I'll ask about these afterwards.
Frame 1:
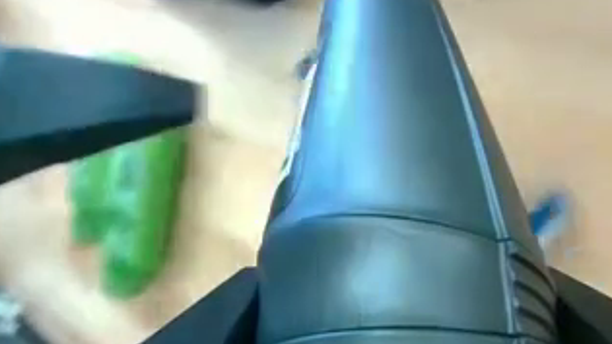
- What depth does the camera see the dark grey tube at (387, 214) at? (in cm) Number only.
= 7.8
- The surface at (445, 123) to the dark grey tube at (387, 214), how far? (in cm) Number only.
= 1.6
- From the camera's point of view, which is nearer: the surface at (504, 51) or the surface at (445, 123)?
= surface at (445, 123)
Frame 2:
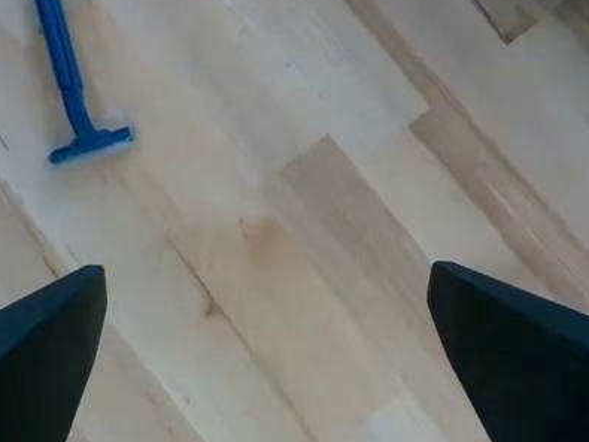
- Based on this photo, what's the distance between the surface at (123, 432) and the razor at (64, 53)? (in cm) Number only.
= 17.8
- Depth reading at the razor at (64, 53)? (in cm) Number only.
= 20.5
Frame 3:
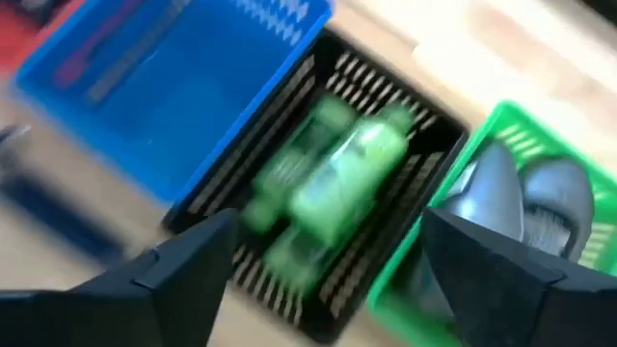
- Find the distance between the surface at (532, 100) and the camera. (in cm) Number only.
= 26.8
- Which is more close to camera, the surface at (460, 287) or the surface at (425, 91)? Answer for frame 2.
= surface at (460, 287)
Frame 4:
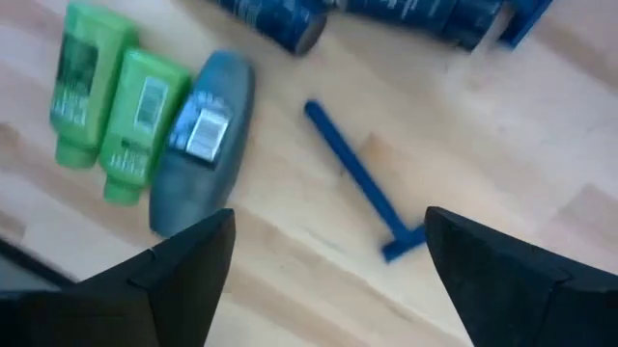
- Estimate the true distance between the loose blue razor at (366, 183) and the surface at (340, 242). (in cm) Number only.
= 5.1
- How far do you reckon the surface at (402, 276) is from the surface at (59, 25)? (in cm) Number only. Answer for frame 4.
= 28.1
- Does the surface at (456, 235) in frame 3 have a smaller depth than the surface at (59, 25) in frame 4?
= yes
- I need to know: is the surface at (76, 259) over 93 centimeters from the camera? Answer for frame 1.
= no
